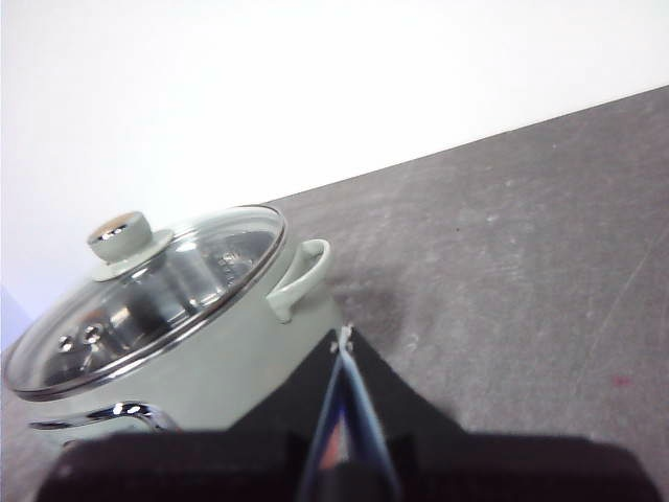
The left/right gap between the gripper fingers and the pot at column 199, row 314 measures 89mm to the left.
The along-axis distance from the fingertips to the pot works out to 145mm.
